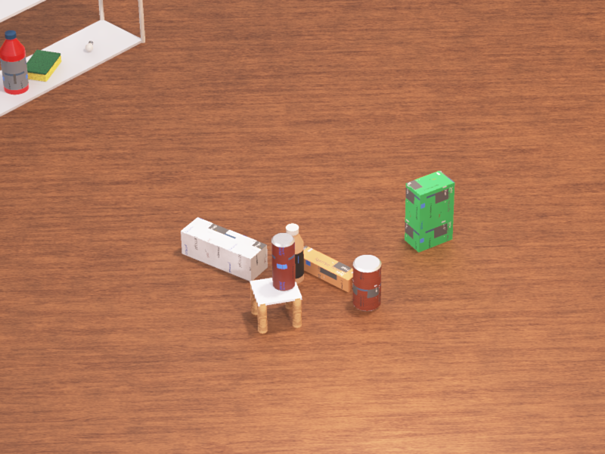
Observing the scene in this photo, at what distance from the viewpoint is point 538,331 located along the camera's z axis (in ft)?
15.23

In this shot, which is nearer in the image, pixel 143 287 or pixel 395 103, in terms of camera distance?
pixel 143 287

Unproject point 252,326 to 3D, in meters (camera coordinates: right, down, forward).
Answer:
(-0.117, 0.231, 4.671)

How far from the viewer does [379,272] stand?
4.66m

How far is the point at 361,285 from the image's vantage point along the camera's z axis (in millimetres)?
4665

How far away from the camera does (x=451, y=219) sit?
4.90m

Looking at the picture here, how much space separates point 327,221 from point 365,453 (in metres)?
0.86

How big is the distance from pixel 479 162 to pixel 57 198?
3.567 ft

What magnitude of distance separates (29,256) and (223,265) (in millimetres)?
480

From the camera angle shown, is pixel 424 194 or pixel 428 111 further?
pixel 428 111

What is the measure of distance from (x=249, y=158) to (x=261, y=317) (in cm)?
72.8

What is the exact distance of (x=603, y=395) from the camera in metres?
4.46

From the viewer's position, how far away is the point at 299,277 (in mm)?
4795

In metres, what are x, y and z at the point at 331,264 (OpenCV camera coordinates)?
(0.069, 0.089, 4.800)

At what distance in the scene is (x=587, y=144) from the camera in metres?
5.27

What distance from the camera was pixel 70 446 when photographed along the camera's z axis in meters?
4.34

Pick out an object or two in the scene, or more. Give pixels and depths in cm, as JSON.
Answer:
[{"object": "can", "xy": [283, 262], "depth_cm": 458.1}]

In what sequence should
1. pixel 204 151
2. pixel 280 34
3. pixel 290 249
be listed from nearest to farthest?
1. pixel 290 249
2. pixel 204 151
3. pixel 280 34
